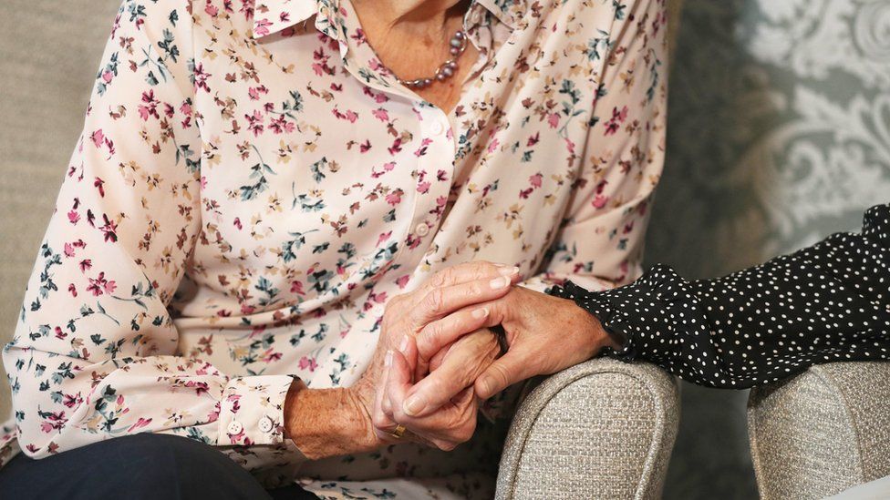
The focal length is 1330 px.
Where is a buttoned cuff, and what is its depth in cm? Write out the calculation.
Position in the image: (253, 410)
Endpoints: (227, 444), (280, 375)
Span in the image = sqrt((280 - 227)^2 + (444 - 375)^2) = 87 px
True span: about 7.2 cm
Distance from the camera = focal length * true span / span in the image = 1330 * 7.2 / 87 = 110.1 cm
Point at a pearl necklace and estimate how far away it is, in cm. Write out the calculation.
Position in the image: (444, 66)
Endpoints: (408, 87), (466, 41)
Span in the image = sqrt((466 - 408)^2 + (87 - 41)^2) = 74 px
True span: about 7.0 cm
Distance from the camera = focal length * true span / span in the image = 1330 * 7.0 / 74 = 125.8 cm
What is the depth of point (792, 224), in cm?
143.3
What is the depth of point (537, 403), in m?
1.05
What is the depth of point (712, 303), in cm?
109.4
